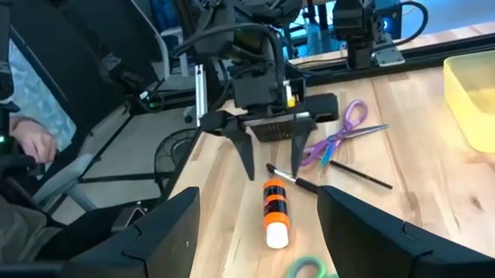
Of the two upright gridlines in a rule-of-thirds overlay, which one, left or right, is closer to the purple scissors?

right

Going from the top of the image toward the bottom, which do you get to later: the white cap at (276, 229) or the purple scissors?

the white cap

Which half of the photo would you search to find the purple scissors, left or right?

right

